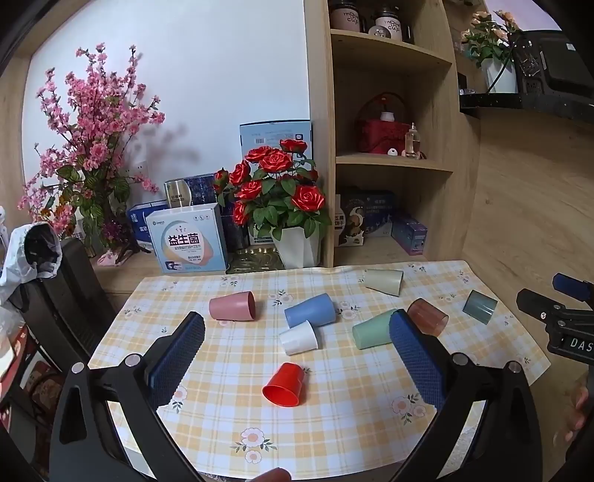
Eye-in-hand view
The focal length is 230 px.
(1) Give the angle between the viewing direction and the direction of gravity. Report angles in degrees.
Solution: 64°
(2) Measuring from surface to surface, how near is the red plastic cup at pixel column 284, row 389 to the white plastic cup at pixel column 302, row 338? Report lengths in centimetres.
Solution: 4.8 centimeters
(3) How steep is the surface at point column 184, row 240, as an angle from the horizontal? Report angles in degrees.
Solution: 89°
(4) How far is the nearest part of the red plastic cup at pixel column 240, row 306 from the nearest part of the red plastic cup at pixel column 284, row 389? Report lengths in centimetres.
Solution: 16.5 centimeters
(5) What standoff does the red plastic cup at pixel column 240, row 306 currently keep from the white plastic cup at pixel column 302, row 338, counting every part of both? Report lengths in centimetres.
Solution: 10.1 centimeters
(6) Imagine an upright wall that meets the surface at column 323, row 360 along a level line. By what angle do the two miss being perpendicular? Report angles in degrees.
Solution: 0°
